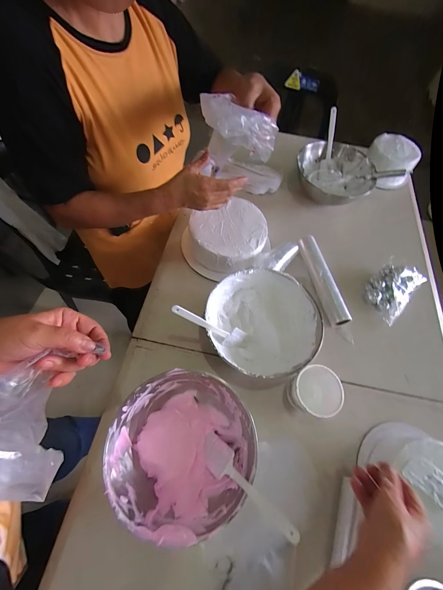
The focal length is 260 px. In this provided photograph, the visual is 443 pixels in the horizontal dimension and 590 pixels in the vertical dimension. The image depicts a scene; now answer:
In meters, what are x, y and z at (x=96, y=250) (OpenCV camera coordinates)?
(-0.347, -0.123, 0.724)

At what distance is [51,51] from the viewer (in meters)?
0.419

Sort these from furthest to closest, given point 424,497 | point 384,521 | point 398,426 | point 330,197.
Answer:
point 330,197 → point 398,426 → point 424,497 → point 384,521

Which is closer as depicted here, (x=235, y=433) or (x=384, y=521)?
(x=384, y=521)

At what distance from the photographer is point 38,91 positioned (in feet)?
1.449

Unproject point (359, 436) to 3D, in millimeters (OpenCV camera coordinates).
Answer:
(280, 287, 528)

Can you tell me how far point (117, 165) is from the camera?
53.5cm

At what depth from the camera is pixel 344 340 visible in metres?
0.628

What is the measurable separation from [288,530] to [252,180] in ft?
2.609

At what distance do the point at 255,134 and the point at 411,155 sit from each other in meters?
0.730

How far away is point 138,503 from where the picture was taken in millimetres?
421

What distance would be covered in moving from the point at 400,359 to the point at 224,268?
47.0 centimetres

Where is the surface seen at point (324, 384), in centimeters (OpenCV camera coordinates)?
(21.6, 18.9, 54.8)

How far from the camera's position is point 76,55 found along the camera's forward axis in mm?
445

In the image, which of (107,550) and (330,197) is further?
(330,197)

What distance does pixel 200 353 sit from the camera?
1.937 ft

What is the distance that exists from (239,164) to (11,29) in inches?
21.96

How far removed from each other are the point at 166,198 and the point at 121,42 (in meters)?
0.250

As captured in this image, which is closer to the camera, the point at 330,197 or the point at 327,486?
the point at 327,486

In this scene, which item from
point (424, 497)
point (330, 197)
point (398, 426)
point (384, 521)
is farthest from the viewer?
point (330, 197)

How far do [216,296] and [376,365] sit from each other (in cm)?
40.3

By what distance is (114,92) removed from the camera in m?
0.499

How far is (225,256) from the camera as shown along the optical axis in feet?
2.030
